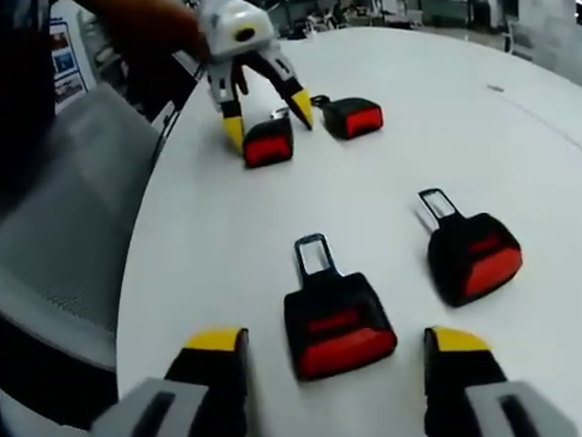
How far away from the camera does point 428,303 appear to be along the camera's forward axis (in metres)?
0.122

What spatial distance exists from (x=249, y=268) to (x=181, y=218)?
0.110 meters

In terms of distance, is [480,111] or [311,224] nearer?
[311,224]

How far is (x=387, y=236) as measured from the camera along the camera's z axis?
162 mm

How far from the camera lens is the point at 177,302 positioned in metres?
0.169

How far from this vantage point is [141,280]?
0.194m

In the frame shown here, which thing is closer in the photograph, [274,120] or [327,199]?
[327,199]

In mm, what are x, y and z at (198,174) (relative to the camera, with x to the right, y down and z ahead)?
(-115, -54, 293)

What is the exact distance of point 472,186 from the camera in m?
0.169

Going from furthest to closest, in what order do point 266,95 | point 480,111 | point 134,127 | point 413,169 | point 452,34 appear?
1. point 452,34
2. point 266,95
3. point 134,127
4. point 480,111
5. point 413,169

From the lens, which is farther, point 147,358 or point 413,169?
point 413,169

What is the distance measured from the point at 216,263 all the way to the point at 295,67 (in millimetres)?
614

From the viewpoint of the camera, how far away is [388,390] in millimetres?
96

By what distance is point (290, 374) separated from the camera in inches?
4.61

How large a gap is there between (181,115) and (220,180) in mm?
398

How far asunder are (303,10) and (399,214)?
22.120 ft

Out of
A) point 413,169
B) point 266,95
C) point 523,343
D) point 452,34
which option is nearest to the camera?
point 523,343

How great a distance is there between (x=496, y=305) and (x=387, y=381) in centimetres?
7.8

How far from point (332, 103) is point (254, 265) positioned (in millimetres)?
208

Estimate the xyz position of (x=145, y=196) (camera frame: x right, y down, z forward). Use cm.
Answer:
(-19.6, -2.8, 29.6)

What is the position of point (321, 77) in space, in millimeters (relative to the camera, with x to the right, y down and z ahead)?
(56, -298, 470)

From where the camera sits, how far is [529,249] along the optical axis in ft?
0.377

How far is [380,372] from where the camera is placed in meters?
0.105
